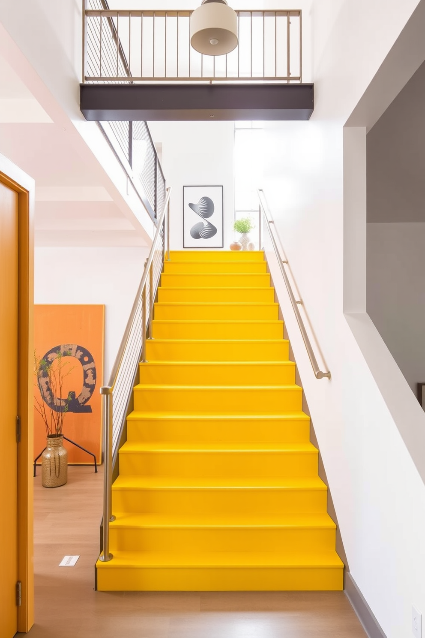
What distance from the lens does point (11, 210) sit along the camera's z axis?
218cm

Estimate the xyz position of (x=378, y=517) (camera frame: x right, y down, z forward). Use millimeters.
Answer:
(793, 948, 2092)

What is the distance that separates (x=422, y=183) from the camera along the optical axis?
3.14 meters

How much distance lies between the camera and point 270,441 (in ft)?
10.7

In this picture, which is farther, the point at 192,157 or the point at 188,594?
the point at 192,157

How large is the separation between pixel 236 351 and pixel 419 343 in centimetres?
155

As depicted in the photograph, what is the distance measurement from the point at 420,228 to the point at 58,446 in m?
4.27

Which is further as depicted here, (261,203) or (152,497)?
(261,203)

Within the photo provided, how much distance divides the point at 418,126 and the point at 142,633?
3.22 metres

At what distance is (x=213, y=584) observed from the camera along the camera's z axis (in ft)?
8.22

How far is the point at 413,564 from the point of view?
1769 mm

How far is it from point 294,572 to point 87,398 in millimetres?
4022

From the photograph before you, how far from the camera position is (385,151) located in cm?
293

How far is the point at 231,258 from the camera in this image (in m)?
5.62

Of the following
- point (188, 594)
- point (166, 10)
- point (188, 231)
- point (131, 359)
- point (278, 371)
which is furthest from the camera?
point (188, 231)

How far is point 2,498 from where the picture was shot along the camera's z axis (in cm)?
205

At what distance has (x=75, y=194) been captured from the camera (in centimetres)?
428

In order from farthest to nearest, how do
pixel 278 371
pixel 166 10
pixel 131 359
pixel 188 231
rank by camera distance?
pixel 188 231, pixel 131 359, pixel 278 371, pixel 166 10

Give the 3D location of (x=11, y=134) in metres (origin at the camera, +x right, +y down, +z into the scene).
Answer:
(-1.35, -1.23, 2.93)

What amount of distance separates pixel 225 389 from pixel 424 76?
7.93 feet

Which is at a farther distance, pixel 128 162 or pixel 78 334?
pixel 78 334

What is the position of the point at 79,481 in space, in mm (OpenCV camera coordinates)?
(-1481, 1816, 4883)

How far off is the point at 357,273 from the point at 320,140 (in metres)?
1.05
